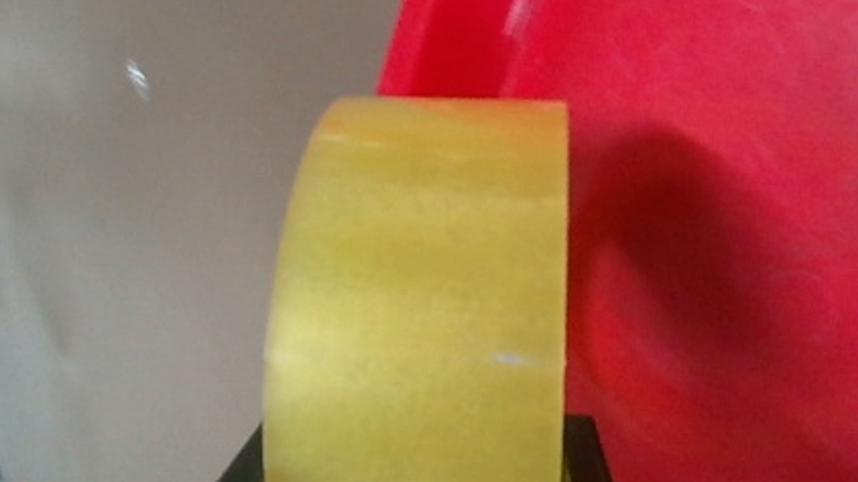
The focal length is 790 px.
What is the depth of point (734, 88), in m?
0.184
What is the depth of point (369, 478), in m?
0.121
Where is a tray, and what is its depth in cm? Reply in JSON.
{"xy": [846, 86], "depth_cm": 16.5}
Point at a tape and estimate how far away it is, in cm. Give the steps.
Pixel: (415, 330)
Opposite edges: (266, 353), (565, 361)
Size in pixels = √((565 - 266)² + (361 - 353)²) = 299 px
Real size ≈ 4.7 cm
Depth = focal length · real size / size in pixels = 790 · 4.7 / 299 = 12.4 cm
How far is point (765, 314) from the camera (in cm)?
18.2
